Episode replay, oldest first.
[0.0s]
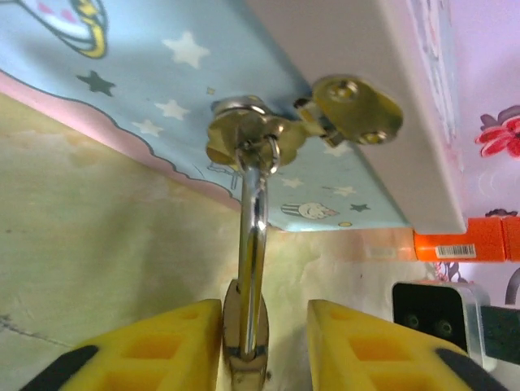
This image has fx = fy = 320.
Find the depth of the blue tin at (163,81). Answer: roughly 56 millimetres
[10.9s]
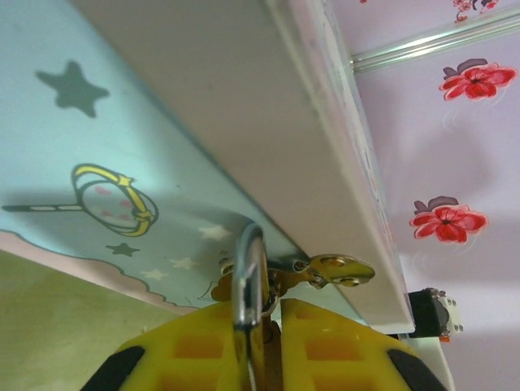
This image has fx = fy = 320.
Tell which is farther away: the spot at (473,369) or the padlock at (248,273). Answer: the spot at (473,369)
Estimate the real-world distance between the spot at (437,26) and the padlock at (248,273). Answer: roughly 746 millimetres
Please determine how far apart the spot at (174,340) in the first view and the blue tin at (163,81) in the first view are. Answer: roughly 54 millimetres
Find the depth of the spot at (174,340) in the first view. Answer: roughly 71 millimetres
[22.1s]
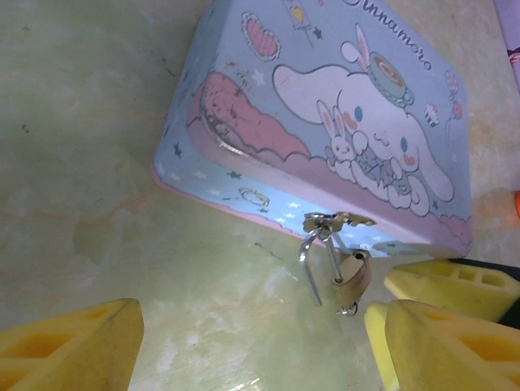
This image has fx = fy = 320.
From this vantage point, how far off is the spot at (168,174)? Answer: roughly 150 millimetres
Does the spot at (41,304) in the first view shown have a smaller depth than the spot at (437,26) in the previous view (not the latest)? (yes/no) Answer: yes
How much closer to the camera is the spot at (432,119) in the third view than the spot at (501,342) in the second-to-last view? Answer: 318 millimetres
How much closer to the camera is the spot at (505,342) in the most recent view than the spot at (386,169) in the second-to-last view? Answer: 578 millimetres
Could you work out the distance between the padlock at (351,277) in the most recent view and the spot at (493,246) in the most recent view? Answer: roughly 271 millimetres
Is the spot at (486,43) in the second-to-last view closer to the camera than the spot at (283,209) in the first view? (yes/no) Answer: no
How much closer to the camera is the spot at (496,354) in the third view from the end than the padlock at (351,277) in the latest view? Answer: 58 millimetres
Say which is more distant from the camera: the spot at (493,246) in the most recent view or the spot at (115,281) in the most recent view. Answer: the spot at (493,246) in the most recent view
